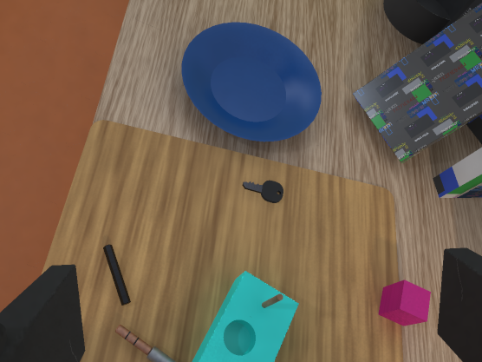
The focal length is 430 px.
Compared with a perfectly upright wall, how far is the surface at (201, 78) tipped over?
60°.
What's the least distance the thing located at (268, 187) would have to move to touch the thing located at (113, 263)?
0.127 m.
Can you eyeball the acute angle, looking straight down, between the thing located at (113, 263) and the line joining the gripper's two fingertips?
69°.
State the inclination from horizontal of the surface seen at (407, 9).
87°.
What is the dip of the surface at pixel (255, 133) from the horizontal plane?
31°.
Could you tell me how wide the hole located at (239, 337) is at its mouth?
0.024 m.
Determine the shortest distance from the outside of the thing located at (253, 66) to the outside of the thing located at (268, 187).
0.036 m.
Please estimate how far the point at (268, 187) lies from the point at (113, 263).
0.153 m.
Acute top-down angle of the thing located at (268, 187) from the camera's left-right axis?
10°.
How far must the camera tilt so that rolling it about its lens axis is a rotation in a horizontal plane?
30°.
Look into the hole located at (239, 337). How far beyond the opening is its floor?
0.013 m.
